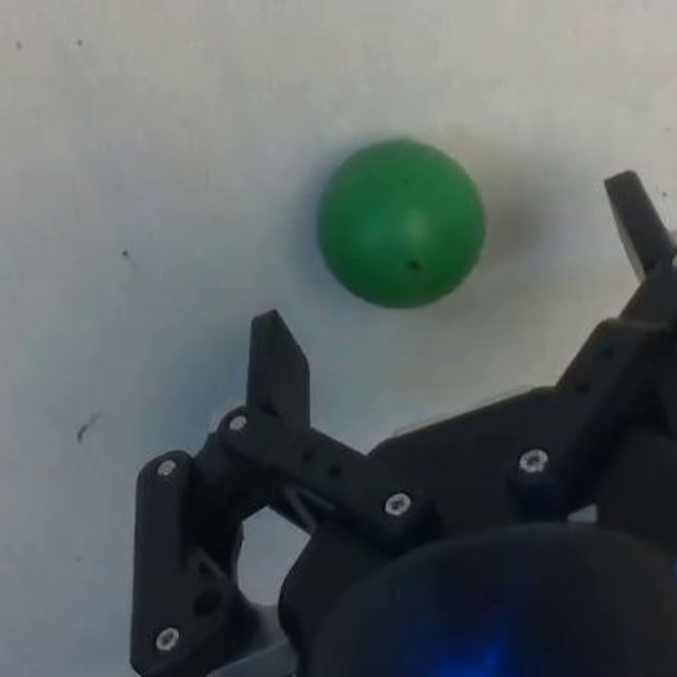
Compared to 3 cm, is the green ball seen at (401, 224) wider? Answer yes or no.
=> Yes
